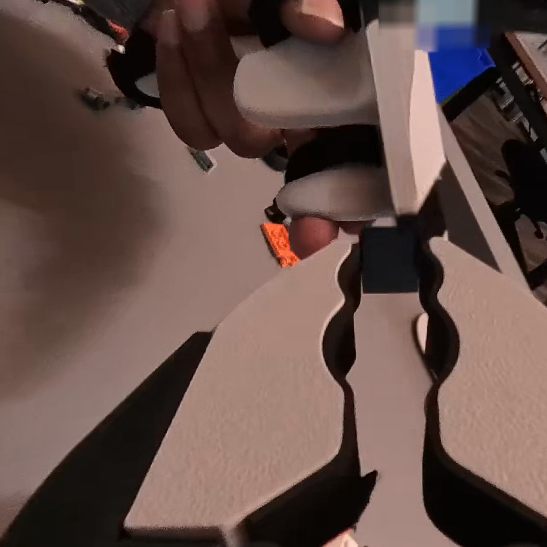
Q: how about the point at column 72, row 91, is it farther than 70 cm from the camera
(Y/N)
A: N.
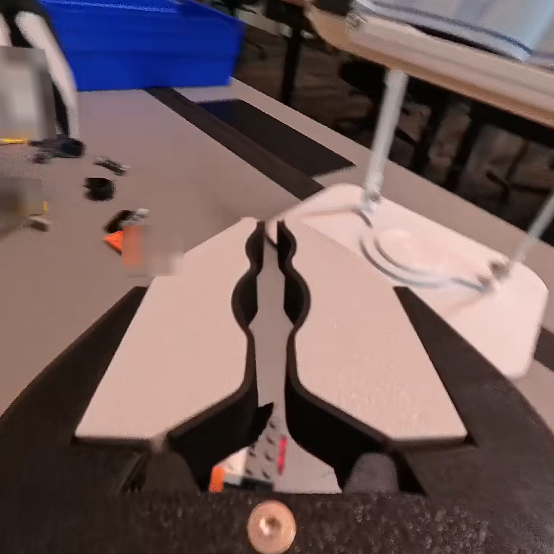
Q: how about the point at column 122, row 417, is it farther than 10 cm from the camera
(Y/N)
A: N.
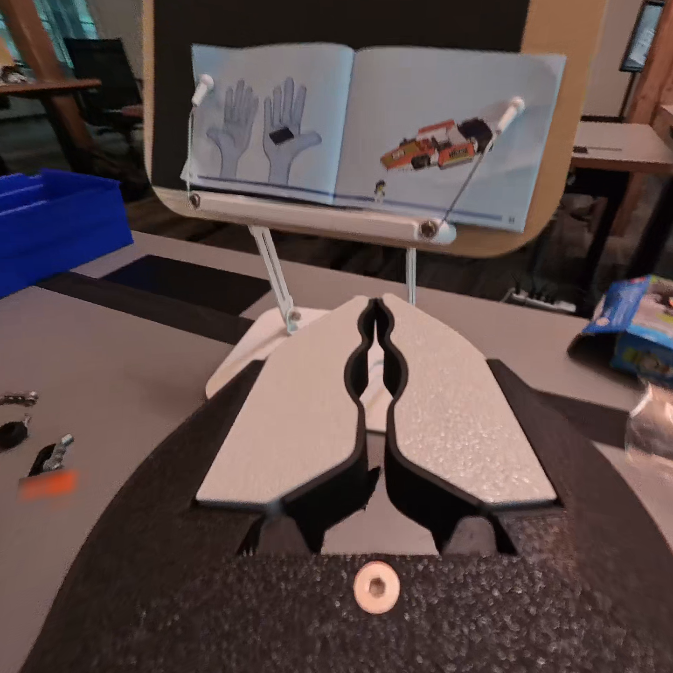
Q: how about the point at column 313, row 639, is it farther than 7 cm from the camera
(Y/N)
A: N.
